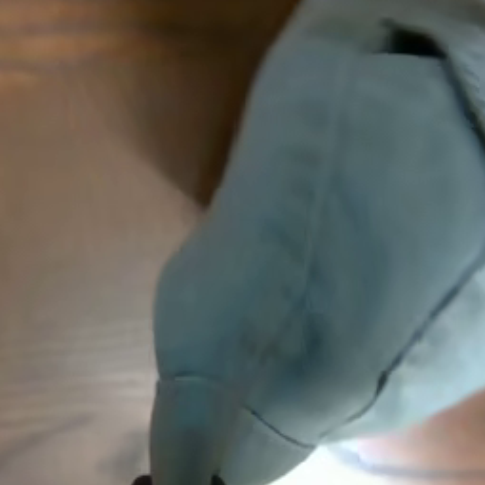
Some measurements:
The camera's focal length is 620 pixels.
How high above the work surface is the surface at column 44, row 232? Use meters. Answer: ~0.000 m
